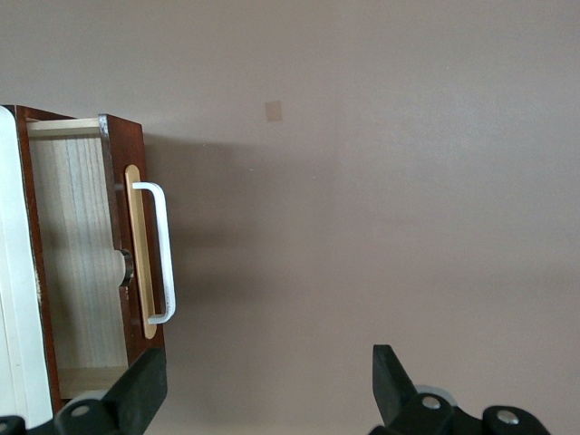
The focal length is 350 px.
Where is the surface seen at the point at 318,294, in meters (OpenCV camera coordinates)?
(0.042, 0.117, 0.570)

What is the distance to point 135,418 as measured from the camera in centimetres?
12.0

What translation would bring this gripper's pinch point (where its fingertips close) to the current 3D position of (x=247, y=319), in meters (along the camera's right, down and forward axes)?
(-0.062, 0.108, 0.419)

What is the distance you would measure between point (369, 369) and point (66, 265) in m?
0.473

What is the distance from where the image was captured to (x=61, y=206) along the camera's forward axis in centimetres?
39.8

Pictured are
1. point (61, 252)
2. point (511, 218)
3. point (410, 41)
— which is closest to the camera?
point (61, 252)

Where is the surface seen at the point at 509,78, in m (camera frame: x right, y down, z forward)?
(0.312, -0.208, 0.502)

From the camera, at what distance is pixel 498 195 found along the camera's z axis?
20.84 inches

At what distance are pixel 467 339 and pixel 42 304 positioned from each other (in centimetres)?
59.3

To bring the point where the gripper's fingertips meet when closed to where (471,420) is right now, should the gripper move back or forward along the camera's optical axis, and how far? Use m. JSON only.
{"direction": "back", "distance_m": 0.062}

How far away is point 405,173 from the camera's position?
532 millimetres

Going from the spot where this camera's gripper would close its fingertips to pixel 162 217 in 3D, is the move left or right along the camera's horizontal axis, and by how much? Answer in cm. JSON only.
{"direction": "left", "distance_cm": 13.6}

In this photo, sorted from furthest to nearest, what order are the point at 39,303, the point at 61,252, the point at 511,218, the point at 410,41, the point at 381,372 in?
the point at 511,218
the point at 410,41
the point at 61,252
the point at 39,303
the point at 381,372

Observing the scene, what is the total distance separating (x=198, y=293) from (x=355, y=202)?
29.6 centimetres

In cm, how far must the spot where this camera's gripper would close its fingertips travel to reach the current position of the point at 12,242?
31.5

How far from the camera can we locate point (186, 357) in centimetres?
60.0

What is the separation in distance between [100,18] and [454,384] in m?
0.802

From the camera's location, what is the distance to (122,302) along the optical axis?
374 millimetres

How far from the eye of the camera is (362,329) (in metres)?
0.575

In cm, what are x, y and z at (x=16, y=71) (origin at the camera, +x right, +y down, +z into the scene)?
(-42.4, -23.3, 53.9)

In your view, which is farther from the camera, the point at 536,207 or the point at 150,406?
the point at 536,207

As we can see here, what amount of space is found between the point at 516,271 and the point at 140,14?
693 mm

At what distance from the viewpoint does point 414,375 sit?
58.3 cm

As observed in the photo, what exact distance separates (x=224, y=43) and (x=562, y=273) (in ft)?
2.047

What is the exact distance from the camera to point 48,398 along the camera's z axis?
369 millimetres

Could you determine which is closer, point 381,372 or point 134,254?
point 381,372

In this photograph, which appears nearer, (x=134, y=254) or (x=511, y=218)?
(x=134, y=254)
